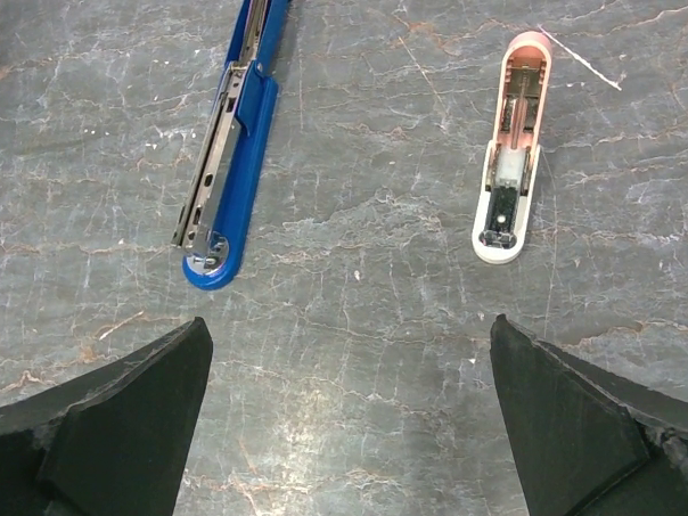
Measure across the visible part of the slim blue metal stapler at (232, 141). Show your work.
Physical size ≈ 3.8 cm
Edge pixels: (206, 135), (265, 149)
Apparent size = √((265 − 206)² + (149 − 135)²) = 61 px
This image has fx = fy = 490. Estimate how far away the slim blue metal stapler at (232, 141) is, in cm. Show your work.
Distance from the camera = focal length × physical size / apparent size = 490 × 3.8 / 61 = 30.5 cm
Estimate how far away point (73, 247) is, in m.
0.341
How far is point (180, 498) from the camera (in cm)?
26.8
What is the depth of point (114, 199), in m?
0.347
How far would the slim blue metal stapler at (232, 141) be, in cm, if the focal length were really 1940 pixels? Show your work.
Distance from the camera = focal length × physical size / apparent size = 1940 × 3.8 / 61 = 120.9 cm
